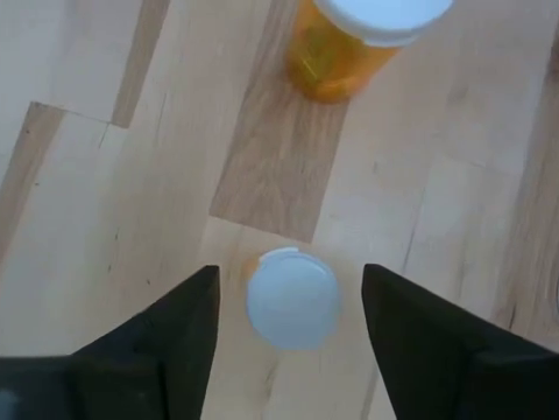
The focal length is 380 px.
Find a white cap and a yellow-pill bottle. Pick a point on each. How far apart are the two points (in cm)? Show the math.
White cap: pixel (294, 302), depth ≈ 9.5 cm
Yellow-pill bottle: pixel (351, 33), depth ≈ 10.9 cm
Gap in the image plane ≈ 7.7 cm
Depth gap = 10.9 - 9.5 = 1.4 cm
Straight-line distance = sqrt(gap in the image plane^2 + depth gap^2) = sqrt(7.7^2 + 1.4^2) = 7.8 cm
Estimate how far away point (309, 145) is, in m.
0.170
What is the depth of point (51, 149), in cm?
16.2
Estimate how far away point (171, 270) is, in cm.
16.2
